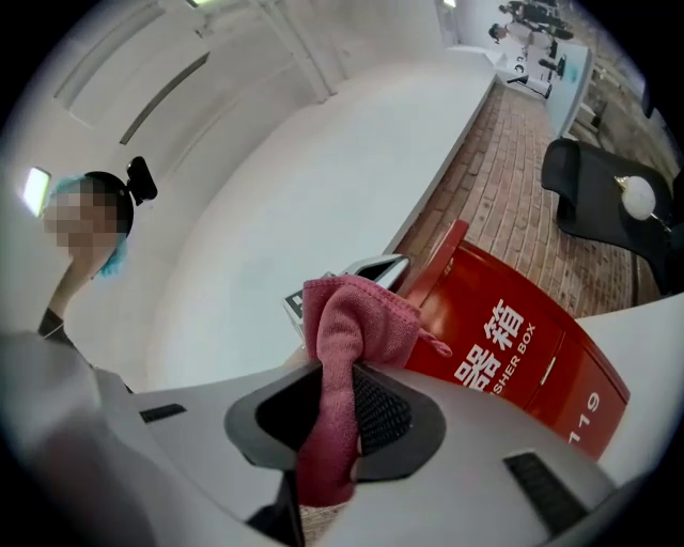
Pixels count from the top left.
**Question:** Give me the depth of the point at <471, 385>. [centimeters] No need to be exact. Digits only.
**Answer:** 13

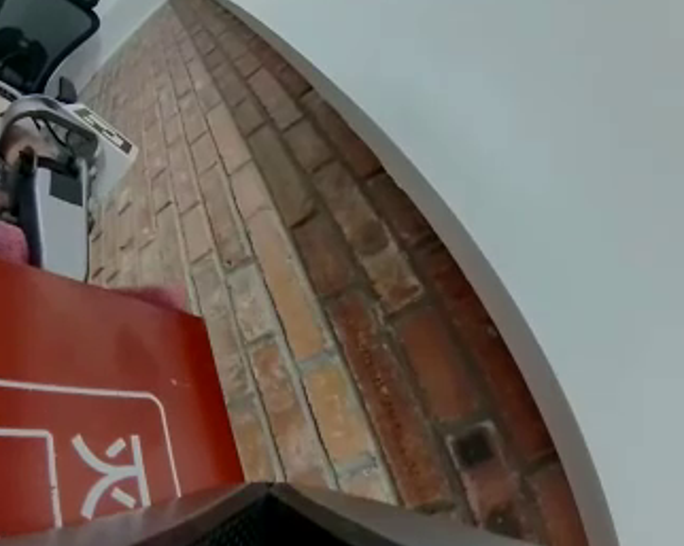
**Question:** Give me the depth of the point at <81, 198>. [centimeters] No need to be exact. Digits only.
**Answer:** 14

